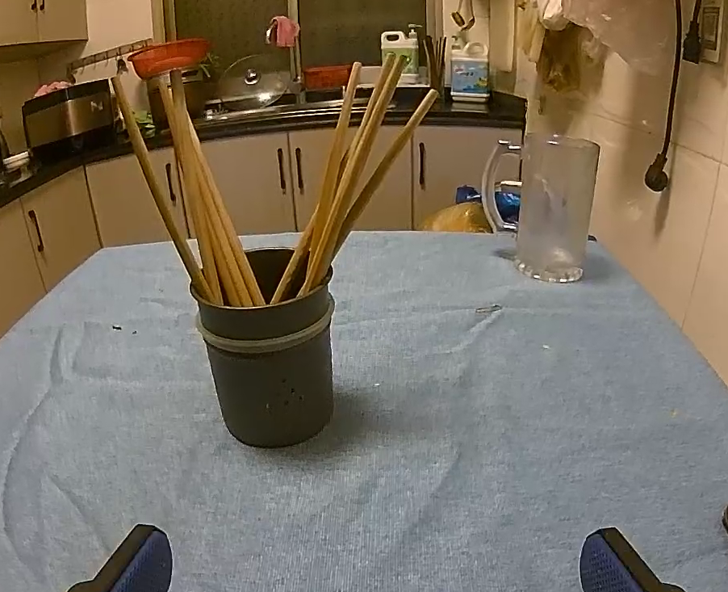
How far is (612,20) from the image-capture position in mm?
560

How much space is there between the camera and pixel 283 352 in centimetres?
26.4

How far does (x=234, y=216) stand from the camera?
1.562 m

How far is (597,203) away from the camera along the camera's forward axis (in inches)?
35.70

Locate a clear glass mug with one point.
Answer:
(551, 209)

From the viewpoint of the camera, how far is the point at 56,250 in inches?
52.38

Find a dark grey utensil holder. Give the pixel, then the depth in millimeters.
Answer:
(273, 367), 266 millimeters

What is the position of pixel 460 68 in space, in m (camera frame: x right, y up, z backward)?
(0.345, 0.862, -1.693)

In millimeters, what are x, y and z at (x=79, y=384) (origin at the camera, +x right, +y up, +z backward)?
(-238, -64, -361)

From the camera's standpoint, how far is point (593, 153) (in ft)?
1.469

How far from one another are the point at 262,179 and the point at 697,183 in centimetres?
123.2

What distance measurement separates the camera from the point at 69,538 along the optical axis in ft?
0.734

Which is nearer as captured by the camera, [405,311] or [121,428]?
[121,428]

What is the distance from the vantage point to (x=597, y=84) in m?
0.854

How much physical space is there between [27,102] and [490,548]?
185.3 cm

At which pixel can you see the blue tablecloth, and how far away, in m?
(466, 443), 0.292 m

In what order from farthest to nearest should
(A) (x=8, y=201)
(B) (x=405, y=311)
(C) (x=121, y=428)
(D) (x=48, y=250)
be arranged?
(D) (x=48, y=250), (A) (x=8, y=201), (B) (x=405, y=311), (C) (x=121, y=428)

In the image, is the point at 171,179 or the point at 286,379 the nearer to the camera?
the point at 286,379

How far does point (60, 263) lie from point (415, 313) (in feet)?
4.447

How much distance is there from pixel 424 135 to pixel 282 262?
1.238 metres
